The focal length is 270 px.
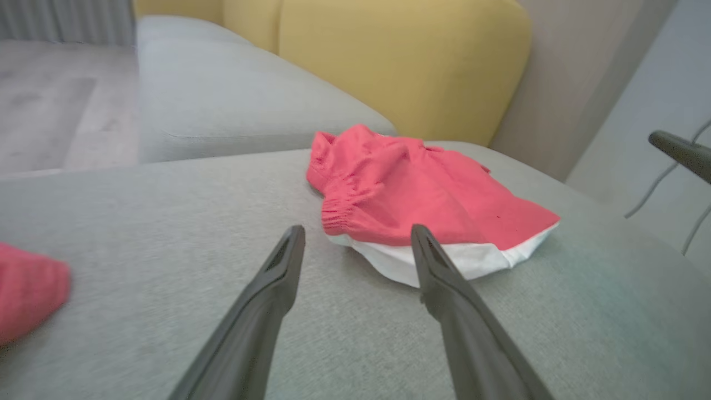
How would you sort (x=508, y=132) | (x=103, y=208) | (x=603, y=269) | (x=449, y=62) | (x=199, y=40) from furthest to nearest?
1. (x=199, y=40)
2. (x=508, y=132)
3. (x=449, y=62)
4. (x=603, y=269)
5. (x=103, y=208)

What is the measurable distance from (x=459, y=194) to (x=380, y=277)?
0.153 metres

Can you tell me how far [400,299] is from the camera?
18.5 centimetres

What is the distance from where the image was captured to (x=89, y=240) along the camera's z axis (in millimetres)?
176

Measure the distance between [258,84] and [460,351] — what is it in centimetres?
71.9

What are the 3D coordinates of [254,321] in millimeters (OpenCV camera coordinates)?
(-25, 27, 66)

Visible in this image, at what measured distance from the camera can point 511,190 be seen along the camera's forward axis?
0.388 meters

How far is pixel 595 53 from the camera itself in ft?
2.071

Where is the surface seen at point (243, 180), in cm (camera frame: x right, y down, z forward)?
(-11.6, -3.3, 27.6)

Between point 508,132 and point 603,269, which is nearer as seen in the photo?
point 603,269

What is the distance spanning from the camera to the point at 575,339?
0.196m

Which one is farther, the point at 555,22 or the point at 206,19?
the point at 206,19

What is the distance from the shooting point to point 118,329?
13.4 cm

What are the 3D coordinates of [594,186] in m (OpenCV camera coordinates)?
(0.789, -0.086, 0.879)

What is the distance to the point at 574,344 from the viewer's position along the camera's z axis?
0.192 metres

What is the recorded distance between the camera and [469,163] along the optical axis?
1.085ft

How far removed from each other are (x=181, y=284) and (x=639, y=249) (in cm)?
51.0

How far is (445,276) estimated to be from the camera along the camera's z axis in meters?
0.080

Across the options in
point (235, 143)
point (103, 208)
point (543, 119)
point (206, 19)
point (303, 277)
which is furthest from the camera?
point (206, 19)

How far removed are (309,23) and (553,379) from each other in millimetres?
1305

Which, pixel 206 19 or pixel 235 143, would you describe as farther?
pixel 206 19

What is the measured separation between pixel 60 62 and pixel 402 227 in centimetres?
278.0

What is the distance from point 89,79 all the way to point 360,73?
1770mm
